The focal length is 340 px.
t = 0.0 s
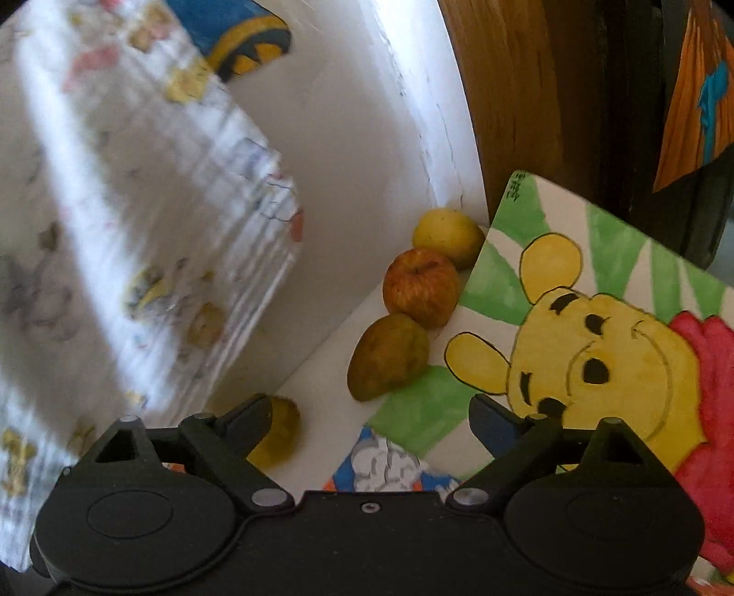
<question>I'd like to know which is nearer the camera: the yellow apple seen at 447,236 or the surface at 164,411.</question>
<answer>Looking at the yellow apple seen at 447,236 and the surface at 164,411, the camera sits closer to the surface at 164,411.</answer>
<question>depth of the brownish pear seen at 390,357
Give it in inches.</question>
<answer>Looking through the camera, the brownish pear seen at 390,357 is about 9.6 inches away.</answer>
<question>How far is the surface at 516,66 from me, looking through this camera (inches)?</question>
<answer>Measured from the camera, the surface at 516,66 is 6.9 inches away.</answer>
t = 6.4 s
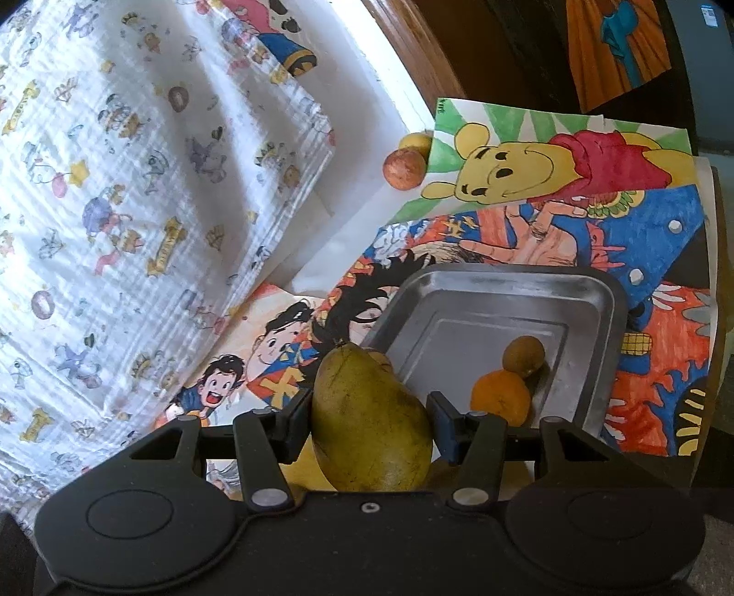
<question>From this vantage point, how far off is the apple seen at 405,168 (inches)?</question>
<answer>The depth of the apple seen at 405,168 is 18.3 inches.</answer>
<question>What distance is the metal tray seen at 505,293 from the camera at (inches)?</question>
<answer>The distance from the camera to the metal tray seen at 505,293 comes out to 10.5 inches.</answer>
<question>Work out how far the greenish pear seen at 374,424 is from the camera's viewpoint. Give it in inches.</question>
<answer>The greenish pear seen at 374,424 lies at roughly 4.3 inches from the camera.</answer>
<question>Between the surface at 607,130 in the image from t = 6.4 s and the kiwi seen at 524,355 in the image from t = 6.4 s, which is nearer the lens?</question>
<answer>Of the surface at 607,130 in the image from t = 6.4 s and the kiwi seen at 524,355 in the image from t = 6.4 s, the one nearer the lens is the kiwi seen at 524,355 in the image from t = 6.4 s.</answer>
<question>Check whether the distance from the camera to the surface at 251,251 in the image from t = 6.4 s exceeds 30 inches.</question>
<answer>No</answer>
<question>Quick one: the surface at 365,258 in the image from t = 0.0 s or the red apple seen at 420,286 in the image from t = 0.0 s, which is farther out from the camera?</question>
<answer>For the red apple seen at 420,286 in the image from t = 0.0 s versus the surface at 365,258 in the image from t = 0.0 s, the deeper object is the surface at 365,258 in the image from t = 0.0 s.</answer>
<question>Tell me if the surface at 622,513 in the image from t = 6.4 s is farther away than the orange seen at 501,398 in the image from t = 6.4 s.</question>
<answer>No</answer>
